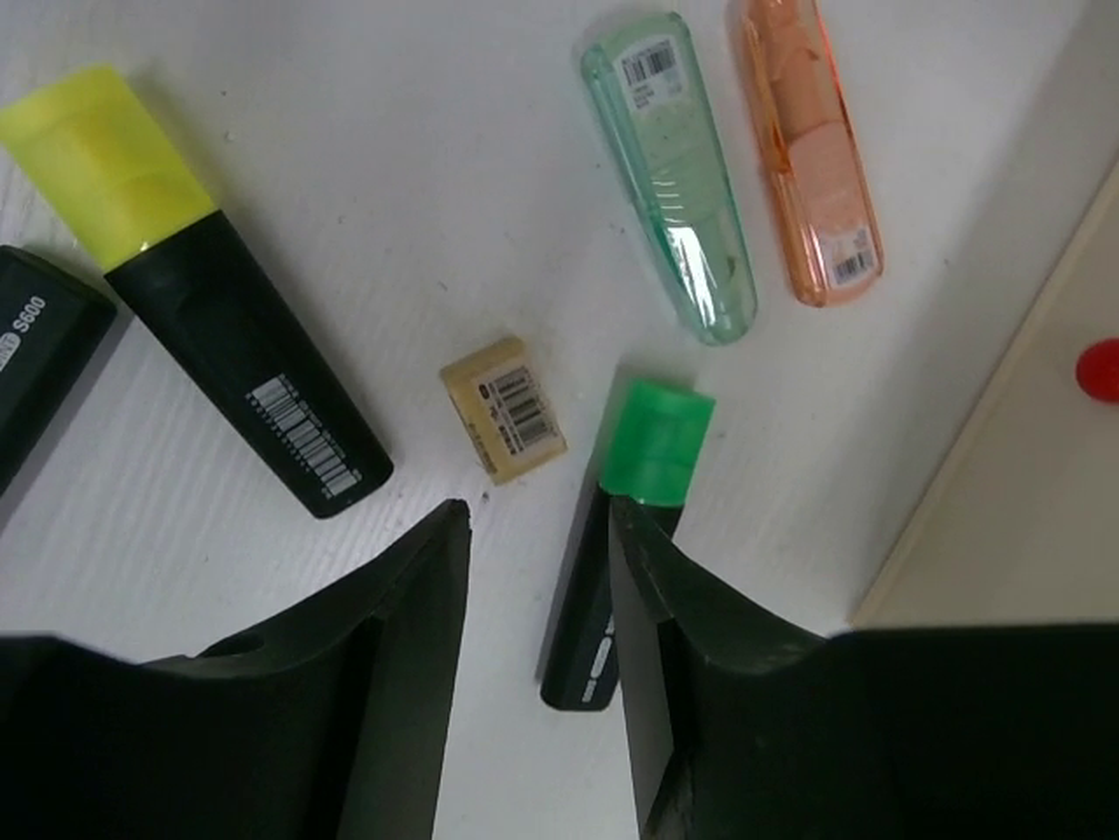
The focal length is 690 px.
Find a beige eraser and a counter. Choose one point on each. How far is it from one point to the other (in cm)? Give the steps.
Beige eraser: pixel (504, 408), depth ≈ 17.5 cm
Counter: pixel (352, 210), depth ≈ 16.2 cm
Offset in the image plane ≈ 5.8 cm
Depth offset = 17.5 - 16.2 = 1.3 cm
Distance = sqrt(offset in the image plane^2 + depth offset^2) = sqrt(5.8^2 + 1.3^2) = 5.9 cm
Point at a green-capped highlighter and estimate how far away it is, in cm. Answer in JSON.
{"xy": [656, 443], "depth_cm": 18.8}
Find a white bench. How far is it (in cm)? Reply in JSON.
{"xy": [439, 210], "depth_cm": 16.8}
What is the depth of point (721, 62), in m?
0.177
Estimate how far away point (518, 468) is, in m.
0.181
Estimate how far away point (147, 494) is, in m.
0.167
